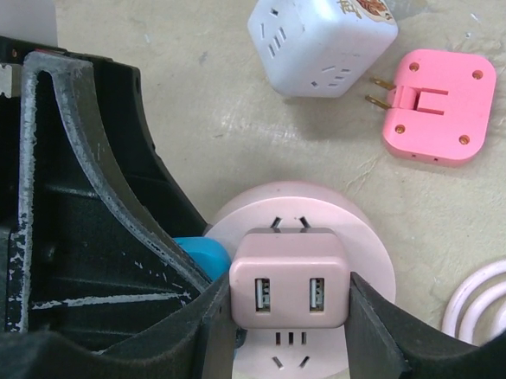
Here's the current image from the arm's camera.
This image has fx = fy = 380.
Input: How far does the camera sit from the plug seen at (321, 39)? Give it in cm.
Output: 18 centimetres.
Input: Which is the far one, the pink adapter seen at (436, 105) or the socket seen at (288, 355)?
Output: The pink adapter.
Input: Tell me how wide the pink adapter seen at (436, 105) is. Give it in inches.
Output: 2 inches.
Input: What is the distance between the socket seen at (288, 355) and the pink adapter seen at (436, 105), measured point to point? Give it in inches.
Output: 6 inches.
